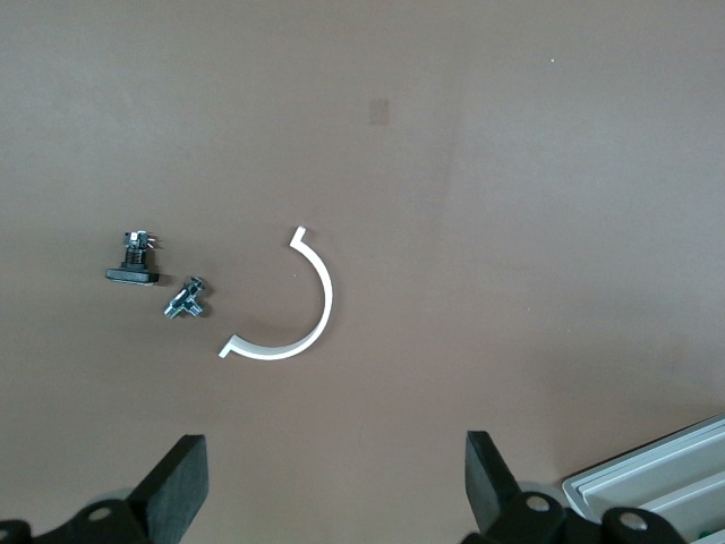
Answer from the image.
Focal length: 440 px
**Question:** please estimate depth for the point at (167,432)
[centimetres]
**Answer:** I'd say 59.3 cm.

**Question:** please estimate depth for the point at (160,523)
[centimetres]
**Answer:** I'd say 11.8 cm.

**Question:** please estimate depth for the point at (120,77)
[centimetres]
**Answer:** I'd say 50.8 cm.

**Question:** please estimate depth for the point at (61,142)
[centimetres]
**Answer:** I'd say 52.0 cm.

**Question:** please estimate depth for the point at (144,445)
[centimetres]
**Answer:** I'd say 59.6 cm.

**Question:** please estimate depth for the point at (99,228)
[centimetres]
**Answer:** I'd say 54.0 cm.

